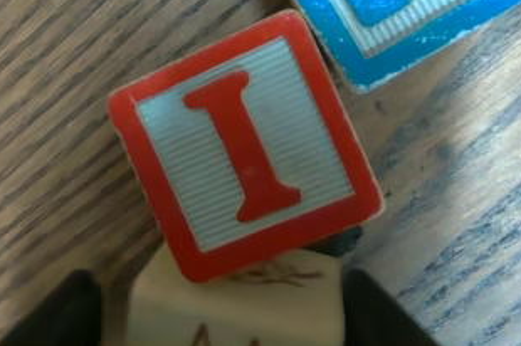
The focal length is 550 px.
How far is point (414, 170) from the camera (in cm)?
9.7
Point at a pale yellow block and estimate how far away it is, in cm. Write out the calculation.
Position in the image: (232, 338)
Edge pixels: (128, 327), (343, 332)
Size in pixels = √((343 − 128)² + (332 − 327)²) = 215 px
Actual size ≈ 3.0 cm
Distance from the camera = focal length × actual size ÷ size in pixels = 550 × 3.0 ÷ 215 = 7.7 cm
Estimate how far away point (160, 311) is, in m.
0.076
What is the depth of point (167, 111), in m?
0.074
